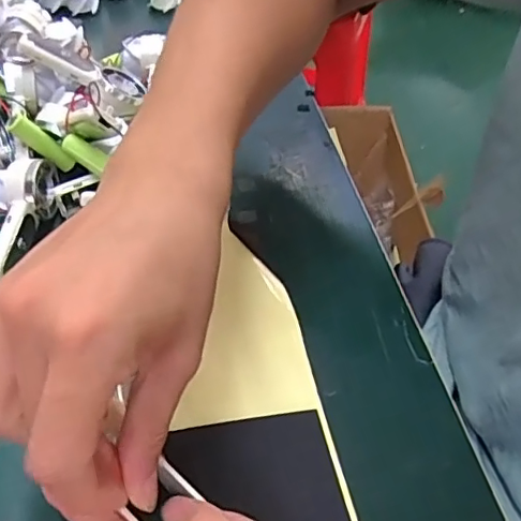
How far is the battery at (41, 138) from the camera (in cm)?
40.5
